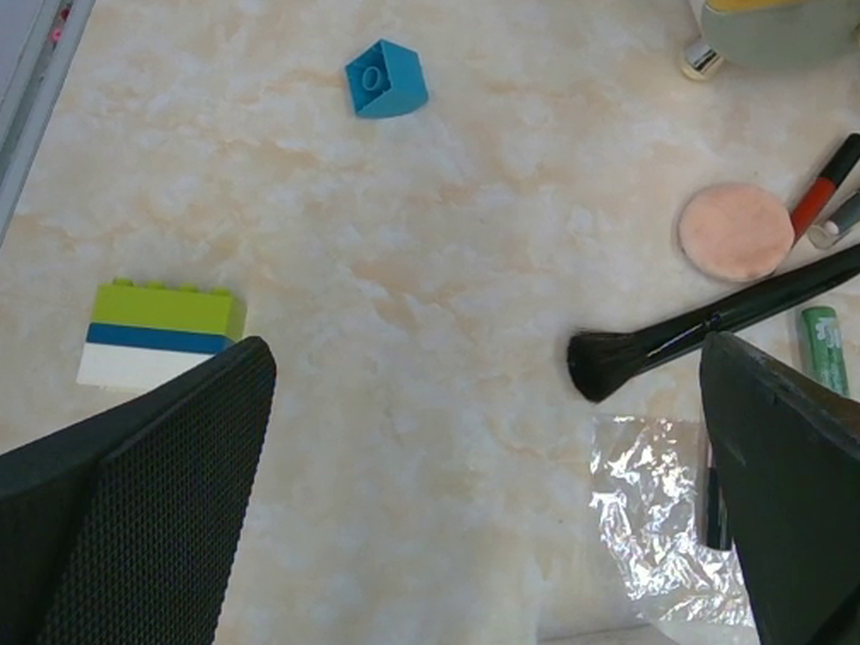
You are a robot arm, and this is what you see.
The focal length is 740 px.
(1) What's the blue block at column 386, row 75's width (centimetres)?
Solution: 4.2 centimeters.
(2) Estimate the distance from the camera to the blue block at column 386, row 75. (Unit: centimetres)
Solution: 40.0 centimeters.
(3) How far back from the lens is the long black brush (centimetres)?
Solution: 37.3 centimeters.
